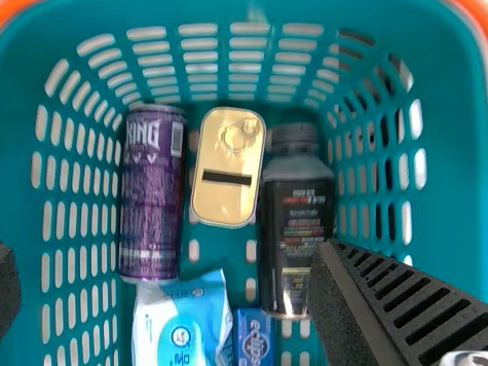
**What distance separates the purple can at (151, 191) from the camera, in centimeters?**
roughly 34.5 centimeters

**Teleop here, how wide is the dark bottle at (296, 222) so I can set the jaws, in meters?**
roughly 0.063 meters

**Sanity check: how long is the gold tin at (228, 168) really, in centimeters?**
roughly 10.4 centimeters

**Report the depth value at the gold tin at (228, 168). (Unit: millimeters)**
roughly 349 millimeters

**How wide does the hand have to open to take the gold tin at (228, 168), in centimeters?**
roughly 5.7 centimeters

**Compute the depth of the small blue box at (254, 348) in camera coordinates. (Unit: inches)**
roughly 14.7 inches

